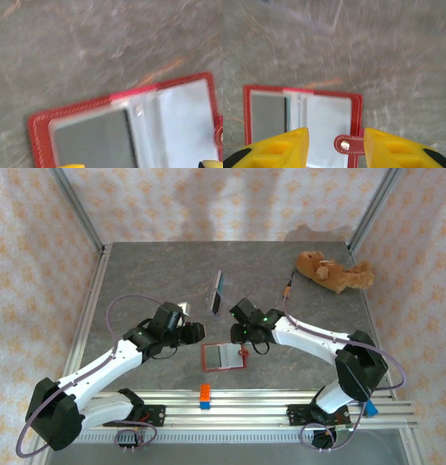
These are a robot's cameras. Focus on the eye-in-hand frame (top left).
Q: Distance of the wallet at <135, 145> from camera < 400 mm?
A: yes
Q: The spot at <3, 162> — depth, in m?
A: It's 0.196 m away.
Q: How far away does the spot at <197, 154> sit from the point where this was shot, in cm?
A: Estimated at 25.6 cm.
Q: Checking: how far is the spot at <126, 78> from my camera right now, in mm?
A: Its depth is about 235 mm.
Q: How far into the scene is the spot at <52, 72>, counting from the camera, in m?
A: I'd say 0.209 m.
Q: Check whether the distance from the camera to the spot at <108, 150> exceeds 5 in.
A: yes
